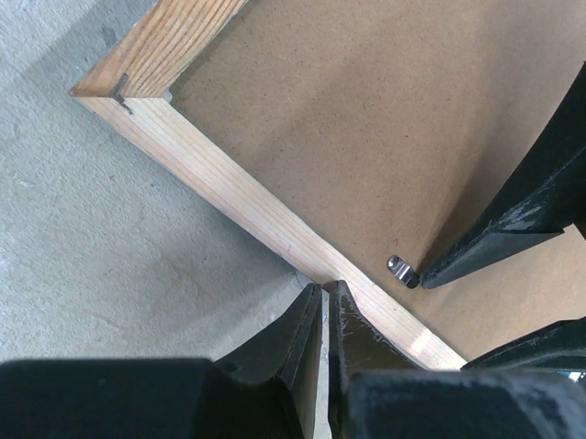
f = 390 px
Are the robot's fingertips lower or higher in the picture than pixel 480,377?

The robot's fingertips are higher in the picture.

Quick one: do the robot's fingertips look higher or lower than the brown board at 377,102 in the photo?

In the photo, the robot's fingertips appear lower than the brown board at 377,102.

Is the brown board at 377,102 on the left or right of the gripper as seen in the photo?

Right.

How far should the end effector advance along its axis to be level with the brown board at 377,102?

It's 5.6 cm.

